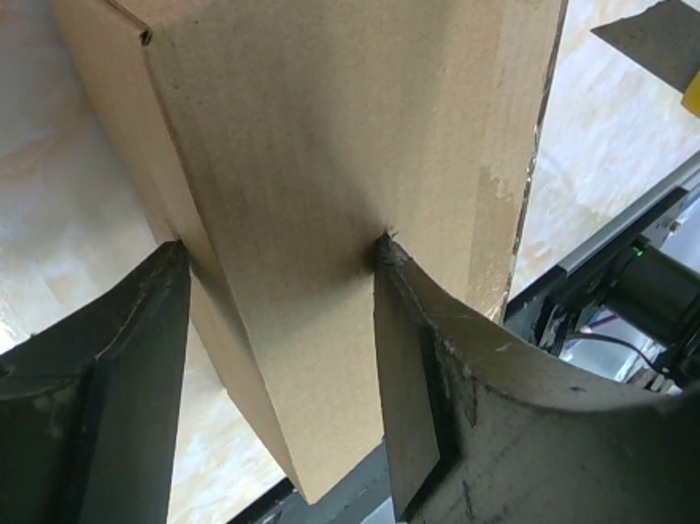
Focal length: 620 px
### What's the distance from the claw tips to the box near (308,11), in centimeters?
Around 7.5 centimeters, I'd say.

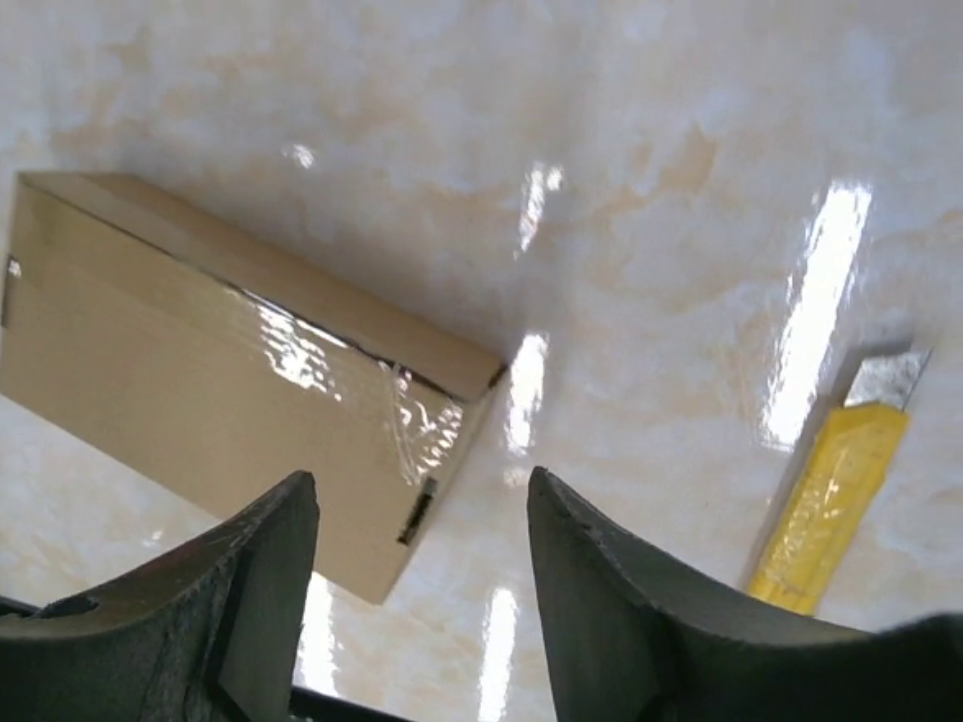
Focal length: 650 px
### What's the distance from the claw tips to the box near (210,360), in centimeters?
Around 11.1 centimeters, I'd say.

